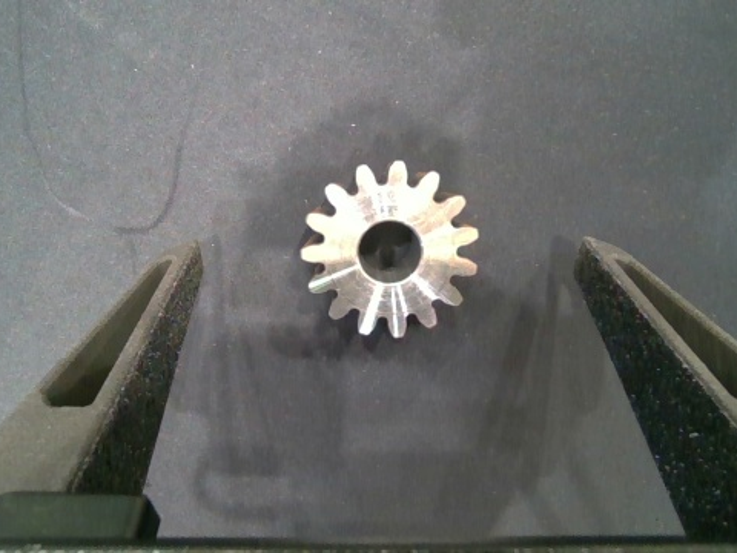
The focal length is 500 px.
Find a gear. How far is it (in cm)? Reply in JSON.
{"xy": [389, 258], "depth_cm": 13.9}
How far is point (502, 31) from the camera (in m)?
0.130
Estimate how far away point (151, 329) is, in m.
0.092
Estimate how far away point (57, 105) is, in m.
0.138
